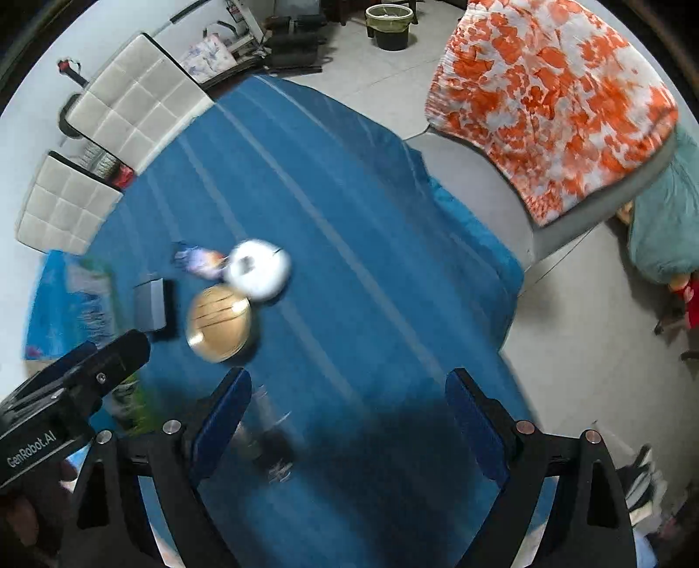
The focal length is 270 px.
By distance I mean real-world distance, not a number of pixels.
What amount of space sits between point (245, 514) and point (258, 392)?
0.522 feet

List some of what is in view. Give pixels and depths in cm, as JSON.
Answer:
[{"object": "keys", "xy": [273, 446], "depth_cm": 21.4}, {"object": "lid", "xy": [219, 323], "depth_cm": 20.3}]

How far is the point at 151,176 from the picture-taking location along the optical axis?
273 mm

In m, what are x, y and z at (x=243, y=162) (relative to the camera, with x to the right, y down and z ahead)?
(-0.107, -0.142, 0.245)

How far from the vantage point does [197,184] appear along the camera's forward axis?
0.26 metres

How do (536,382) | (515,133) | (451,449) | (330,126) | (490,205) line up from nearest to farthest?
(451,449)
(330,126)
(515,133)
(490,205)
(536,382)

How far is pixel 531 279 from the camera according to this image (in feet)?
2.62

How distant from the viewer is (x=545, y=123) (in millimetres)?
283

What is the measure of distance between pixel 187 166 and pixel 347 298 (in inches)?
10.11

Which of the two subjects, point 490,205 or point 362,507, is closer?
point 362,507

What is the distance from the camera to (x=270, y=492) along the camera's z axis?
210 mm

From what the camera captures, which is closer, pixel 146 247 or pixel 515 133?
pixel 146 247

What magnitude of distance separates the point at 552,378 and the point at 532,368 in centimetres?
11.2

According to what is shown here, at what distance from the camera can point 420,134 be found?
51.4 cm

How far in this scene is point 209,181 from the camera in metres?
0.25

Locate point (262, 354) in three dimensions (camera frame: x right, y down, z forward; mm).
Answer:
(-71, 48, 223)

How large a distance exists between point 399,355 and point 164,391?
0.834 ft

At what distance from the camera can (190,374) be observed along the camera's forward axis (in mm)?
236
